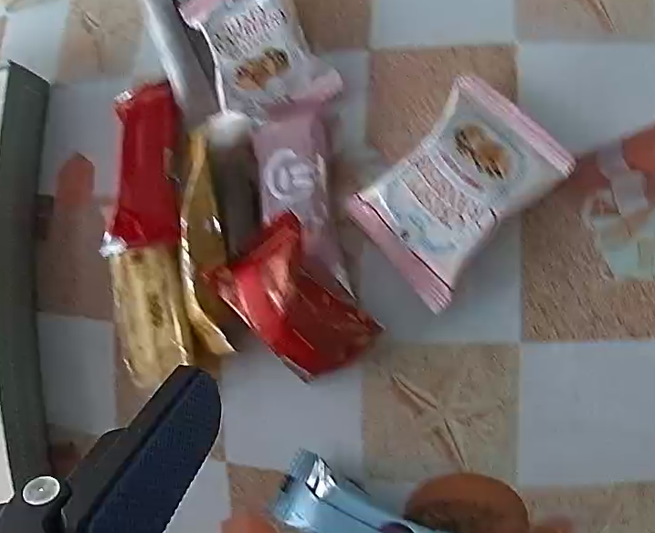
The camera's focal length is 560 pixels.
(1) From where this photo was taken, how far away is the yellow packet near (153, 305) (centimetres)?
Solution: 25.1
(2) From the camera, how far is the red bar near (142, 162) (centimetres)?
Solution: 24.5
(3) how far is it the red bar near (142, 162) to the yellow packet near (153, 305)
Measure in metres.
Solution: 0.064
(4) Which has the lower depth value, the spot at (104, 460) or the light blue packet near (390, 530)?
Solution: spot at (104, 460)
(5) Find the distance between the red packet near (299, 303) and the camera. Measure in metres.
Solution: 0.210
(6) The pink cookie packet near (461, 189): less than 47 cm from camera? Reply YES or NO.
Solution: YES.
